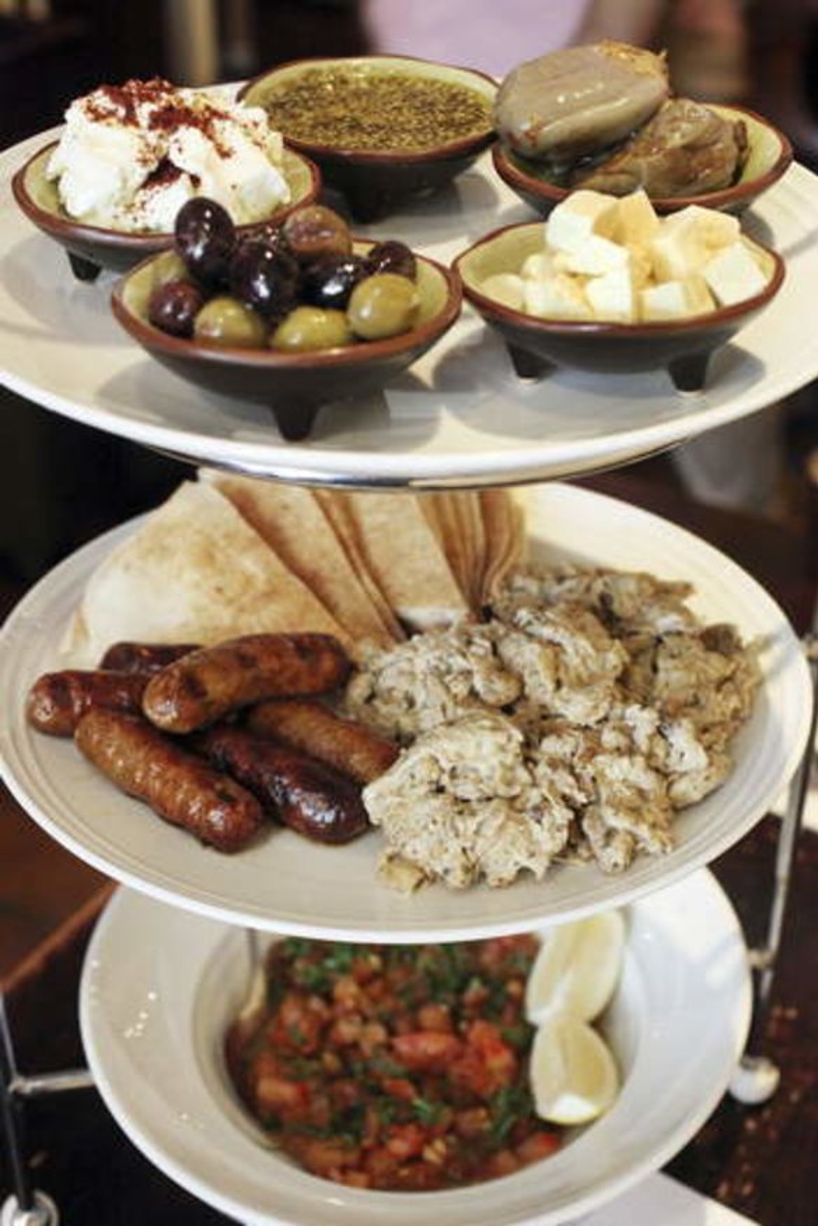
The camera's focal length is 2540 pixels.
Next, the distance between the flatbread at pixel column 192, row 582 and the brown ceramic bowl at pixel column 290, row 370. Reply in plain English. 21 centimeters
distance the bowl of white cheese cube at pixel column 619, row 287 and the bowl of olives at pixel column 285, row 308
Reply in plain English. Approximately 10 centimeters.
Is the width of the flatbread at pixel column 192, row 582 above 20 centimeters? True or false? false
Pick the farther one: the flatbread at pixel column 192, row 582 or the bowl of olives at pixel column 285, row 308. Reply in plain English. My answer is the flatbread.
